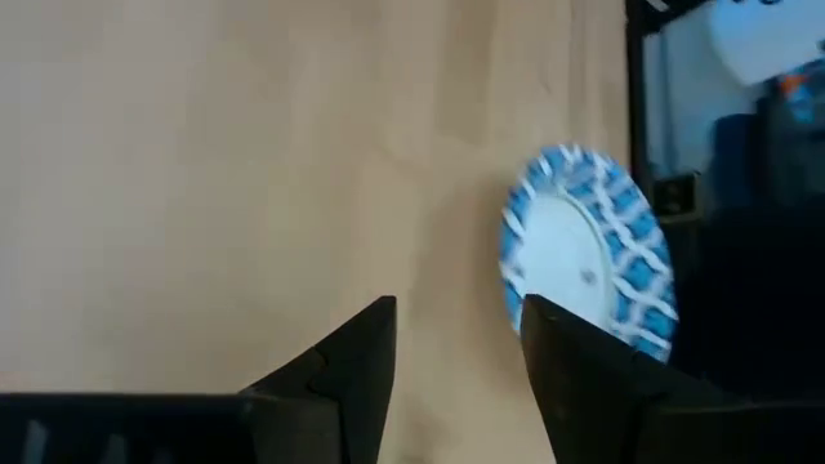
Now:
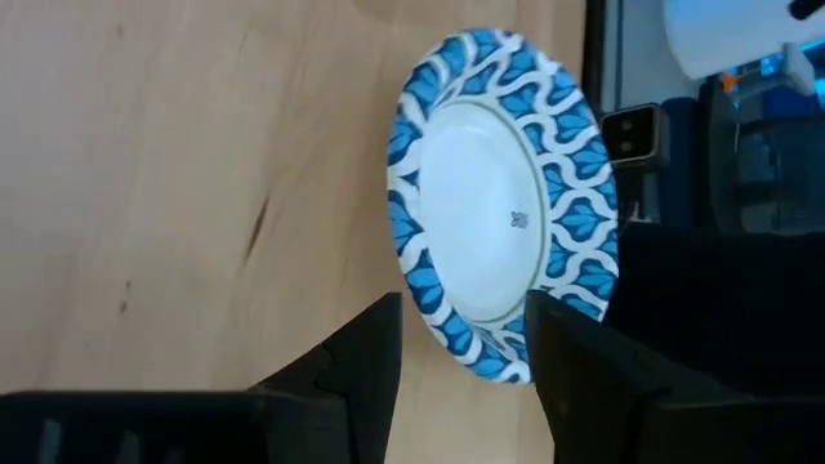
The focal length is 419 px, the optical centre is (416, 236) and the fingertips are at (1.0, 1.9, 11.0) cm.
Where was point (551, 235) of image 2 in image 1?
[615, 286]
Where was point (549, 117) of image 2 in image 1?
[607, 198]
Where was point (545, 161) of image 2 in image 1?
[606, 229]
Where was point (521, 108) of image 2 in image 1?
[584, 193]
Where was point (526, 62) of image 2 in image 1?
[587, 165]
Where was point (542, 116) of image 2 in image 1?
[601, 197]
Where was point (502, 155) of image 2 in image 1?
[570, 227]
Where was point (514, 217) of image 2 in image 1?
[585, 276]
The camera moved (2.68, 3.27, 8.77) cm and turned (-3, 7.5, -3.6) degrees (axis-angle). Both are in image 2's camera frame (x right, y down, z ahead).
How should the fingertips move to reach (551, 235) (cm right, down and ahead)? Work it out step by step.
Same point in image 1: (615, 286)
Lens distortion: small
With the camera's turn undone = (615, 286) rotated by (3, -7.5, 3.6) degrees = (548, 272)
Disparity in y = 272 − 235 = 37 px
Pixels from centre = 272 − 236 = 36 px
Depth = (focal length × move down − pixels from centre × move ahead) / disparity = (419 × 3.27 − 36 × 8.77) / 37 = (1370.13 − 315.72) / 37 = 1054.41 / 37 = 28.5 cm
Right of the camera = (x − centre x) × depth / focal length = (551 − 416) × 28.5 / 419 = 9.2 cm
Down from the camera = (y − centre y) × depth / focal length = (235 − 236) × 28.5 / 419 = -0.1 cm
From the fingertips = (right, down, depth) − fingertips = (9.2, -0.1, 28.5) − (1.0, 1.9, 11.0) = (8.2, -2.0, 17.5) cm
Is that point where the fingertips would close? no
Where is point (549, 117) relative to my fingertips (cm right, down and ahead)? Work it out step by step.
Same point in image 1: (607, 198)
Lens distortion: small
With the camera's turn undone = (607, 198) rotated by (3, -7.5, 3.6) degrees = (548, 188)
Disparity in y = 188 − 117 = 71 px
Pixels from centre = 188 − 236 = -48 px
Depth = (focal length × move down − pixels from centre × move ahead) / disparity = (419 × 3.27 − (-48) × 8.77) / 71 = (1370.13 − (-420.96)) / 71 = 1791.09 / 71 = 25.2 cm
Right of the camera = (x − centre x) × depth / focal length = (549 − 416) × 25.2 / 419 = 8.0 cm
Down from the camera = (y − centre y) × depth / focal length = (117 − 236) × 25.2 / 419 = -7.2 cm
From the fingertips = (right, down, depth) − fingertips = (8.0, -7.2, 25.2) − (1.0, 1.9, 11.0) = (7.0, -9.1, 14.2) cm
Is that point where the fingertips would close? no
